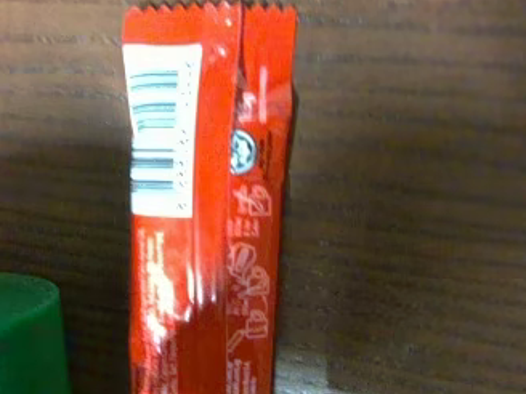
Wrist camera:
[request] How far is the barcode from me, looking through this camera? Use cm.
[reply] 9.9 cm
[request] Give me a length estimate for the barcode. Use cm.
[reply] 3.3 cm
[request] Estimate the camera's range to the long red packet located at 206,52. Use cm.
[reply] 9.8 cm
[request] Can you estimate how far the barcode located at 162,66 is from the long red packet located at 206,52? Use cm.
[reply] 0.9 cm
